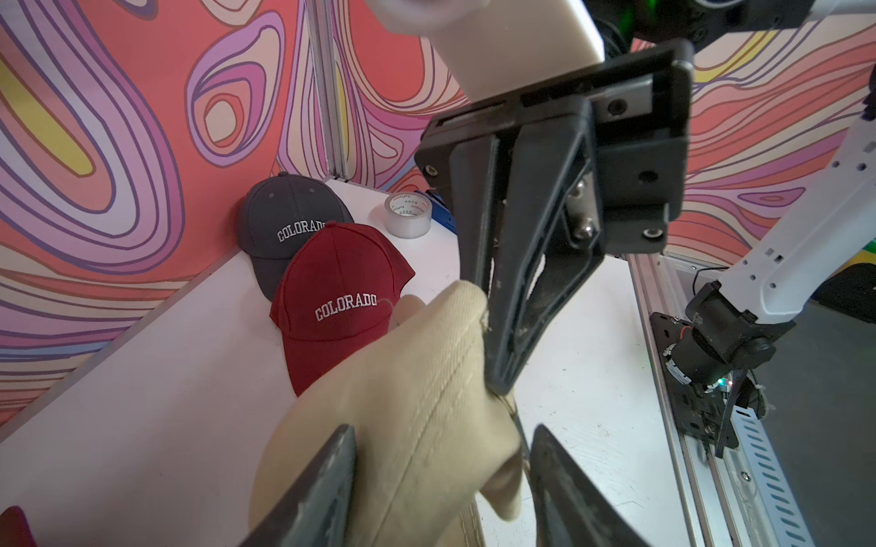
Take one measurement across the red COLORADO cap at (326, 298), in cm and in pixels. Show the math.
Actual span: about 19.1 cm
Edges: (281, 331), (396, 249)
Apparent span = sqrt((396 - 281)^2 + (331 - 249)^2) = 141 px
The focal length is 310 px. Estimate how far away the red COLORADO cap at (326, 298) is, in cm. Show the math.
Distance = focal length * actual span / apparent span = 310 * 19.1 / 141 = 42.0 cm
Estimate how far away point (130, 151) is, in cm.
39.8
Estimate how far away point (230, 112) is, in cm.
51.4
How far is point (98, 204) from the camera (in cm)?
38.1
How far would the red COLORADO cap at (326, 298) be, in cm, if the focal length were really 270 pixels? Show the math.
Distance = focal length * actual span / apparent span = 270 * 19.1 / 141 = 36.6 cm
